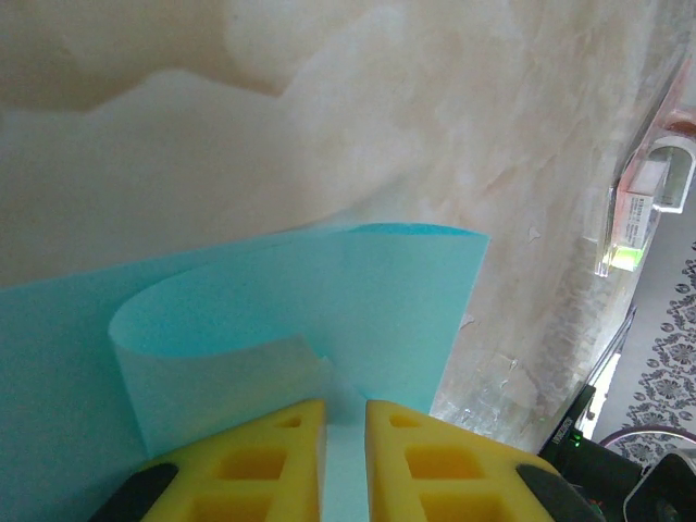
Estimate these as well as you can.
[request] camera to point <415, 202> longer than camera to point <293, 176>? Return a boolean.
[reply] True
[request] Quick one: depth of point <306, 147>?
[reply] 70 mm
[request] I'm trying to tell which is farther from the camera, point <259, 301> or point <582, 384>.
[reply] Point <582, 384>
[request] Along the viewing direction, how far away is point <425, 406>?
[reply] 136 mm
